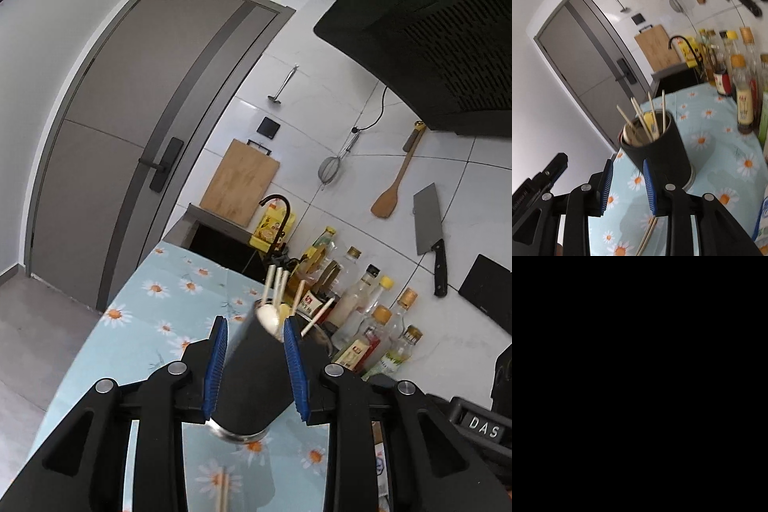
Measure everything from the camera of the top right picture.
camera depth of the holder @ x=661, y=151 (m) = 0.195
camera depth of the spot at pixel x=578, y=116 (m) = 1.583
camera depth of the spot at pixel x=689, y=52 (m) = 0.844
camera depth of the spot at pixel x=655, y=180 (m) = 0.089
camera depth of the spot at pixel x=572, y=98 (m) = 1.501
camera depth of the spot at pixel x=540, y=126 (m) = 1.097
